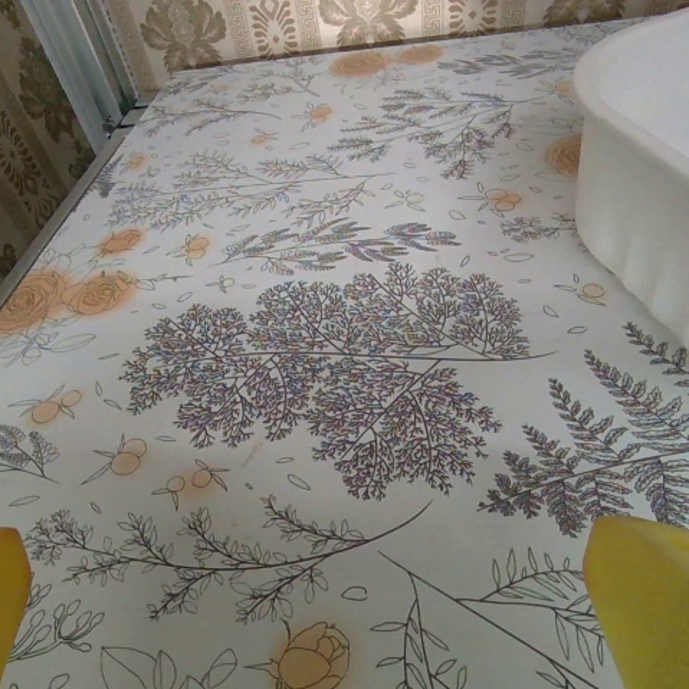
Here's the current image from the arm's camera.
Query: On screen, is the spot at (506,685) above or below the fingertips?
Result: Below.
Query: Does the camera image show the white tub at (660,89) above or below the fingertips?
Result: Above.
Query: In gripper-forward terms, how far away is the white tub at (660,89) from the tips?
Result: Approximately 17.3 cm.
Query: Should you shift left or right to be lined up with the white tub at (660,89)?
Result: Right.
